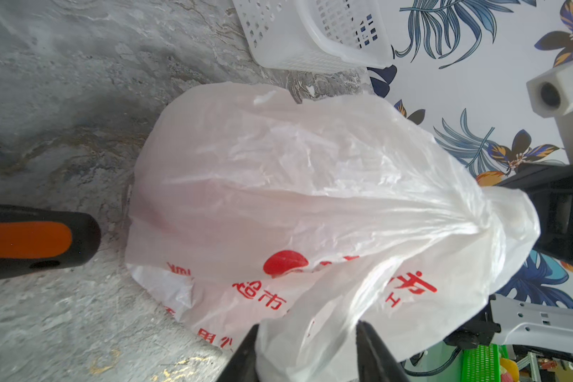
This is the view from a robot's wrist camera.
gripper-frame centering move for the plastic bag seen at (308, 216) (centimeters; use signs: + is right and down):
(-0.3, -3.6)
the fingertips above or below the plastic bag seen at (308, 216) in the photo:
below
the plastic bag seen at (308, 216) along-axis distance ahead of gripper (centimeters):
2.9
